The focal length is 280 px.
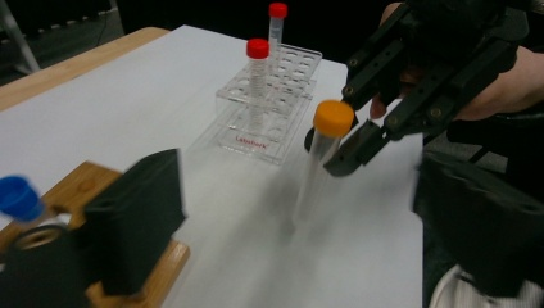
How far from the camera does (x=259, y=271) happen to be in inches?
8.94

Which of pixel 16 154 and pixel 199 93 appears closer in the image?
pixel 16 154

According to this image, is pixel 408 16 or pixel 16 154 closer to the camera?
pixel 408 16

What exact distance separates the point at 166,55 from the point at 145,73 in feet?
0.228

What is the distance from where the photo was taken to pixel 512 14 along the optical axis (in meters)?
0.151

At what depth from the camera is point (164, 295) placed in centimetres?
20.2

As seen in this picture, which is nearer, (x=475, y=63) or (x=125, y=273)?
(x=125, y=273)

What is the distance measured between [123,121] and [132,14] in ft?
4.122

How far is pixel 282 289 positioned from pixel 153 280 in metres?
0.097

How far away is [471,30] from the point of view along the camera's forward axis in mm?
152

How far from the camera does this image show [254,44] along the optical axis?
0.248m

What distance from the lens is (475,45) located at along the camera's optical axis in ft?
0.502

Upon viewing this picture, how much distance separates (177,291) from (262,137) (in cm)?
16.8

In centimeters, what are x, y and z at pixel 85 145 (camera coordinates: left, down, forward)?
(21.1, -1.0, 31.3)

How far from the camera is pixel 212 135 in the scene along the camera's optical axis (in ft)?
1.136

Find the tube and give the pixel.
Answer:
[323,159]

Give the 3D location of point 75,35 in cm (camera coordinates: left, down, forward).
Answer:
(137.6, -83.3, 192.9)

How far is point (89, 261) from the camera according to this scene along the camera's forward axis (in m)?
0.065
